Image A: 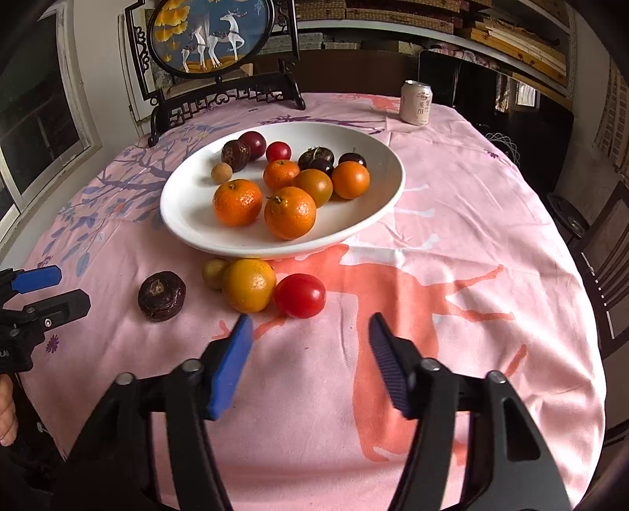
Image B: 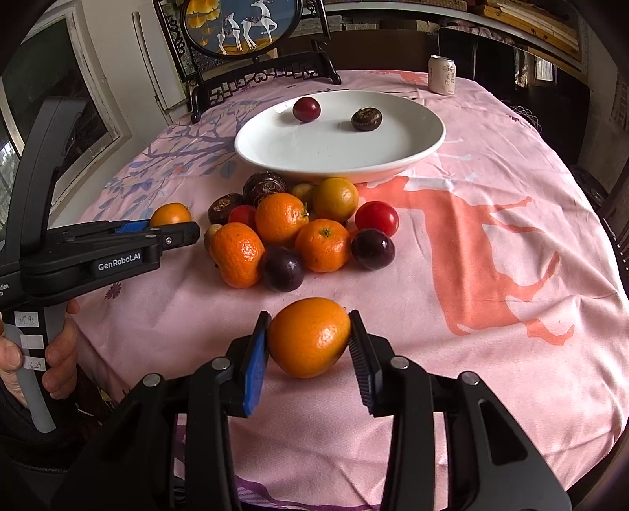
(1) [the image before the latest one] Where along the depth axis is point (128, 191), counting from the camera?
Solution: 30.3 centimetres
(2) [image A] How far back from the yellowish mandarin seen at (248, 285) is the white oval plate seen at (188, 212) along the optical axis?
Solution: 7.8 centimetres
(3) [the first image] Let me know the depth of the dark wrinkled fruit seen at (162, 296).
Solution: 15.3 centimetres
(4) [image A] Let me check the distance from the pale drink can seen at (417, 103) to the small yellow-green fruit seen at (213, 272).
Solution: 46.5 centimetres
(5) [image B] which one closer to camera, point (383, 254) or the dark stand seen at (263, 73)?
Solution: Point (383, 254)
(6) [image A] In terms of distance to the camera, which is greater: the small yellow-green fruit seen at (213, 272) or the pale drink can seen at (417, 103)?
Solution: The pale drink can
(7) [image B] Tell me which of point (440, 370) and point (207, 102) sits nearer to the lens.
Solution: Point (440, 370)
